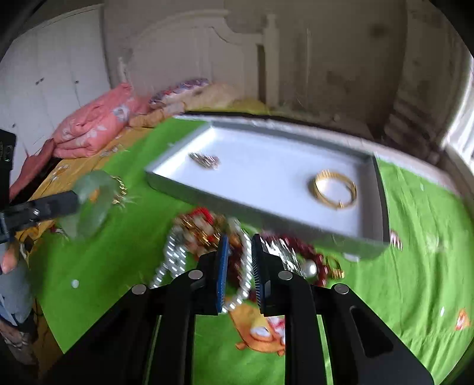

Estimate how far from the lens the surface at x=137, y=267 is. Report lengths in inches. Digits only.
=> 6.1
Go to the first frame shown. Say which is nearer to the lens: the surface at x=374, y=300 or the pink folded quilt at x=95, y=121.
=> surface at x=374, y=300
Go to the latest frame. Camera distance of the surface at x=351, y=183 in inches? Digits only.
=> 8.2
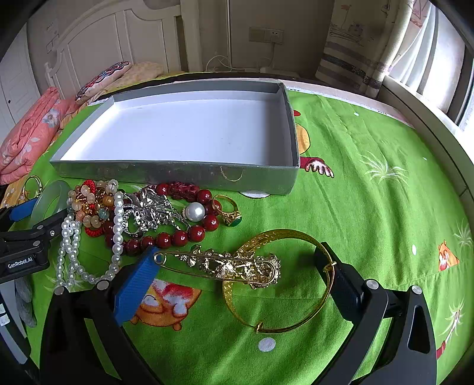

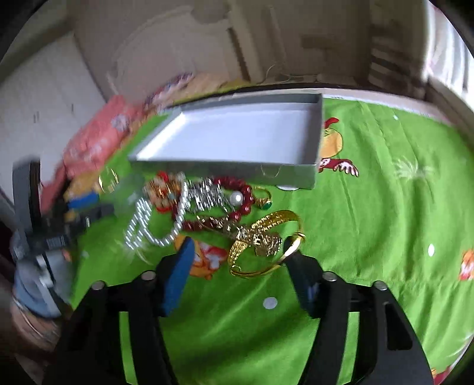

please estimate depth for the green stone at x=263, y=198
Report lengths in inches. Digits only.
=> 6.5
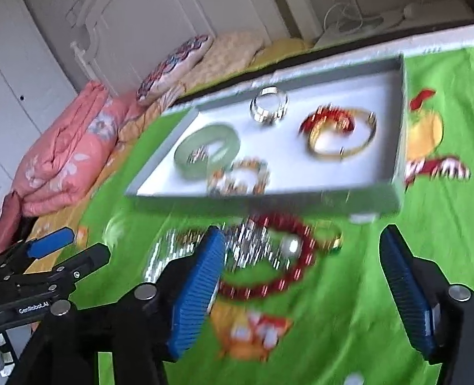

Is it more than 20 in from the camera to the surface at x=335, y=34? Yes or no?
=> yes
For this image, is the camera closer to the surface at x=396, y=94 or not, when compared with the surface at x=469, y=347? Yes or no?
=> no
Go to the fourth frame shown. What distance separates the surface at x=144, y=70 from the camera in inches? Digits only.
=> 61.5
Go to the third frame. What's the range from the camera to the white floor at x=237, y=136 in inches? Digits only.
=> 10.1
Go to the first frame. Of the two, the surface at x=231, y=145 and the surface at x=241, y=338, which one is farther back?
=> surface at x=231, y=145
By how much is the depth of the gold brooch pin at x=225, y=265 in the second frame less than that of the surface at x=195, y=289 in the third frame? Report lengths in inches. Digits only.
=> 1.2
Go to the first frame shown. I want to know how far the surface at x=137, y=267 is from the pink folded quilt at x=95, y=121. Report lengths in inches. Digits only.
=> 39.9
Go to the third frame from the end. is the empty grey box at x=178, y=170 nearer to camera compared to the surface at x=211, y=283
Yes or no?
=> no
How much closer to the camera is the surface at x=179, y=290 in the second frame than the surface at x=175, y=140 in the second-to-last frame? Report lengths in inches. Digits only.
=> 8.4
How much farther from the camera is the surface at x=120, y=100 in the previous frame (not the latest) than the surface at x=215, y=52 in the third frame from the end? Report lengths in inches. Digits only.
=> 8.7
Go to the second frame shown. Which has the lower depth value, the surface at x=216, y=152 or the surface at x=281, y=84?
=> surface at x=216, y=152
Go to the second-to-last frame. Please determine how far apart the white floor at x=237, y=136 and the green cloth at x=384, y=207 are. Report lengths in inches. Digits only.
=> 8.4
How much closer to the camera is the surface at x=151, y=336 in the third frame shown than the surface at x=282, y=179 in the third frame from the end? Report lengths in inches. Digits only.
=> 3.3
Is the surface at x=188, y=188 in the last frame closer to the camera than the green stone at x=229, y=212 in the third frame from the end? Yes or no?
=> no
